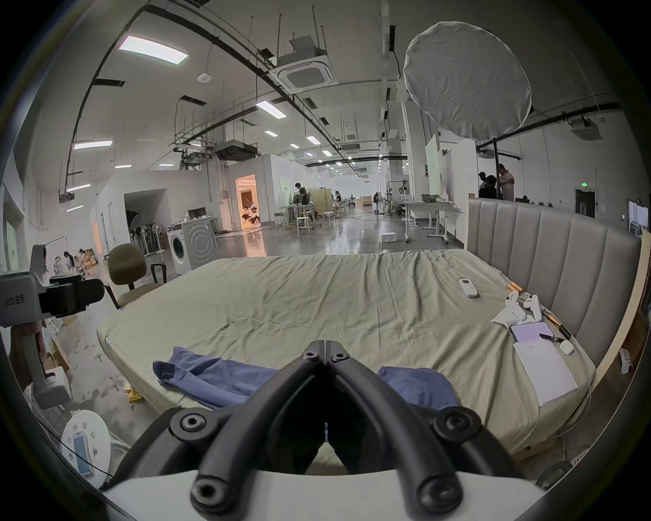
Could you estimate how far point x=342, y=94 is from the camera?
Maybe 540 centimetres.
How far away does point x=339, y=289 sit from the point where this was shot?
I'd estimate 78 centimetres.
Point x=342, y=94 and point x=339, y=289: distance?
Somewhere around 783 centimetres.
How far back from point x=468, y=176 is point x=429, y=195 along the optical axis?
Depth difference is 119 centimetres.
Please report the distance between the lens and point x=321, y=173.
Point x=321, y=173 sits about 770 centimetres away.
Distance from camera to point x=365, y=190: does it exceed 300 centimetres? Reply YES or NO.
YES
